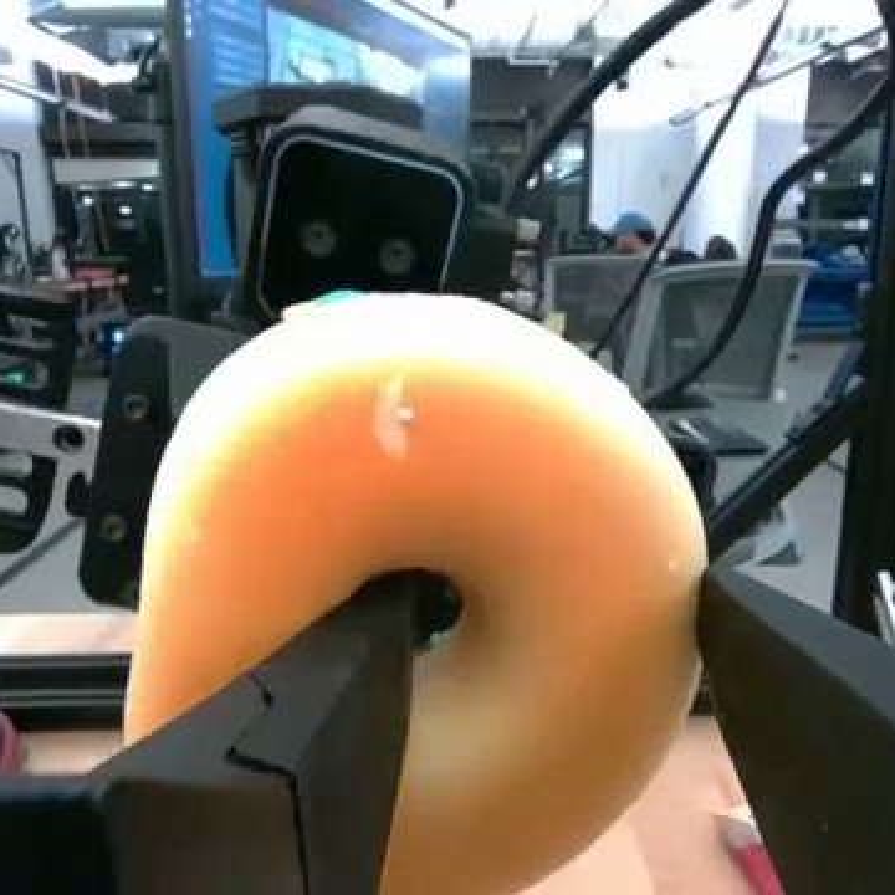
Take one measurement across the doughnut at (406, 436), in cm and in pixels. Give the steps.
Actual span ≈ 7.2 cm
Edges: (172, 438), (676, 734)
Span in the image = √((676 - 172)² + (734 - 438)²) = 584 px
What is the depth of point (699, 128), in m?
5.174
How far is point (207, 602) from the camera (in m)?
0.088
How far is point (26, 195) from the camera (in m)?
4.879
